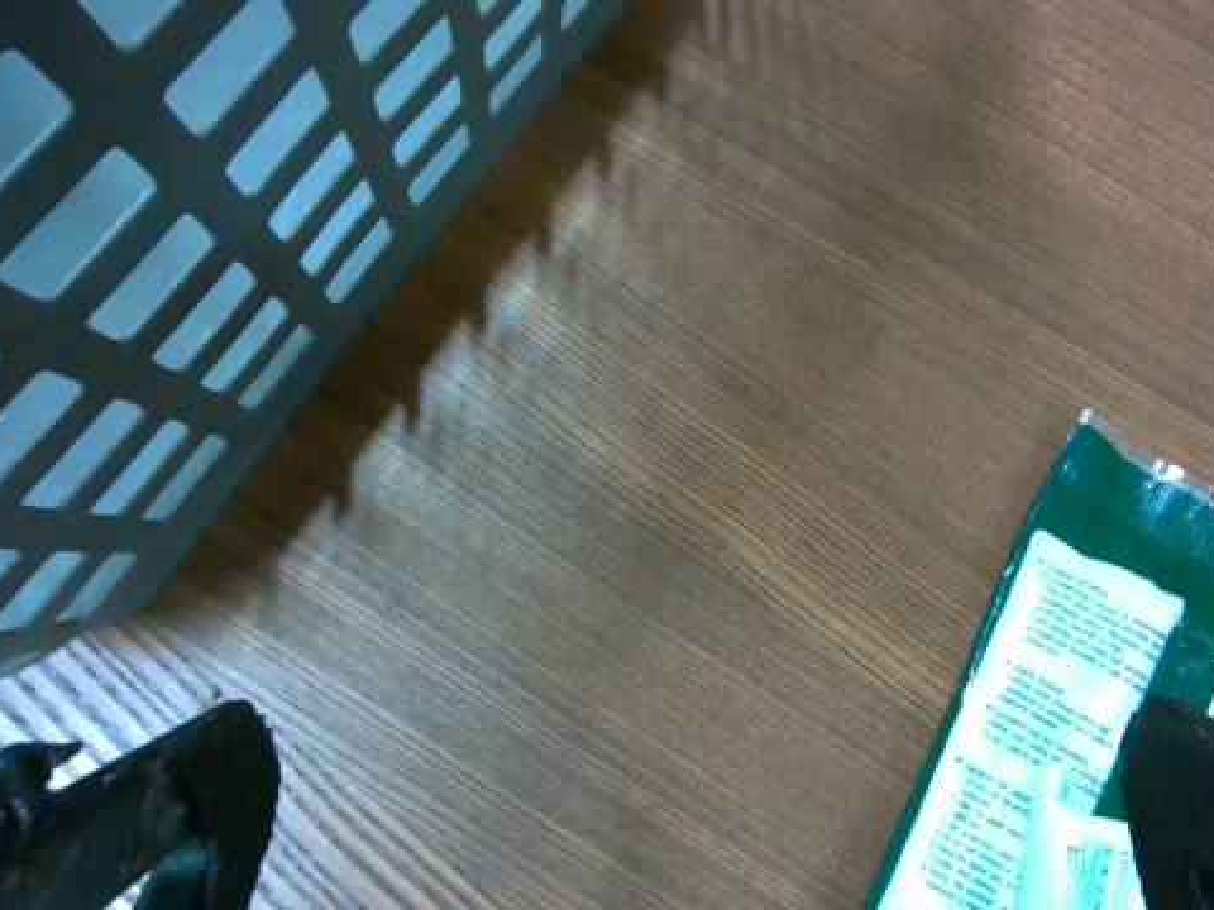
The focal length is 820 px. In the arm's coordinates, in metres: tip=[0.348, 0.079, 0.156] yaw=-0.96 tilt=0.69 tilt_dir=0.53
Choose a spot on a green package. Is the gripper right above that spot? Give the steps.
Green package: at (1167, 595)
Spot straight below the gripper: (664, 683)
Offset right in the picture: about 0.161 m
Offset up in the picture: about 0.030 m
Picture right, in the arm's axes = (cos(yaw), sin(yaw)) = (cos(-0.96), sin(-0.96)) = (0.574, -0.819)
Picture up, in the arm's axes = (-sin(yaw), cos(yaw)) = (0.819, 0.574)
Move = offset right * picture right + offset up * picture up = 0.161 * (0.574, -0.819) + 0.030 * (0.819, 0.574) = (0.117, -0.115) m
Goal = tip + move = (0.348, 0.079) + (0.117, -0.115) = (0.465, -0.036) m
Length of the move = sqrt(0.117^2 + (-0.115)^2) = 0.164 m
Lined up (within 0.02 m)? 0.164 >= 0.02, so no
